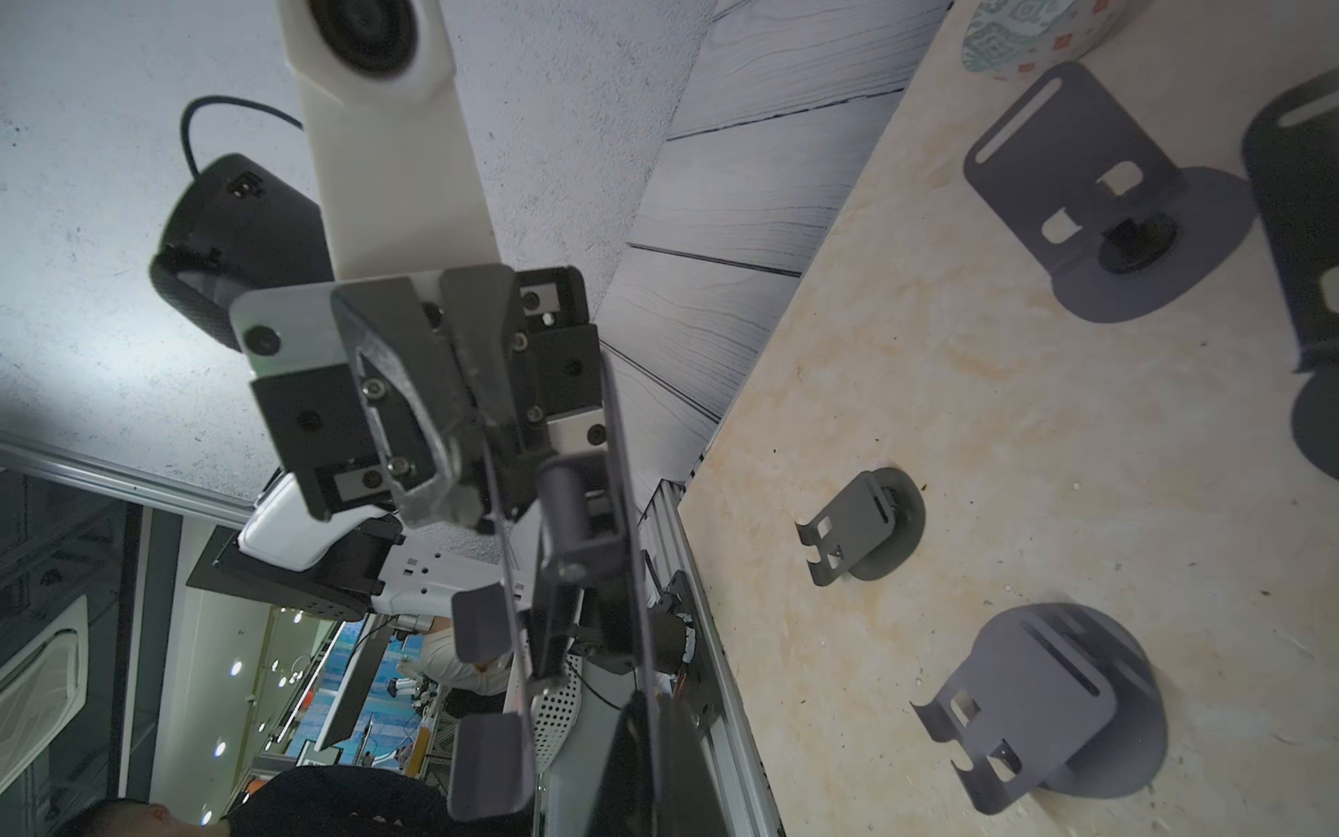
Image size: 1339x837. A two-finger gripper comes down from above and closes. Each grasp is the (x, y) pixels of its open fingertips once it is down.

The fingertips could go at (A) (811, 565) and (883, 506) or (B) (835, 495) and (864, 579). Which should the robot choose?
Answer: B

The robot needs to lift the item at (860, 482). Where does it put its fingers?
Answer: [[840, 480], [890, 573]]

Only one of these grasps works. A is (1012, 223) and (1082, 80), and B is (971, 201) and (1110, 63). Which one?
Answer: B

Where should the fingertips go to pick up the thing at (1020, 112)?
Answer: [[985, 225], [1135, 85]]

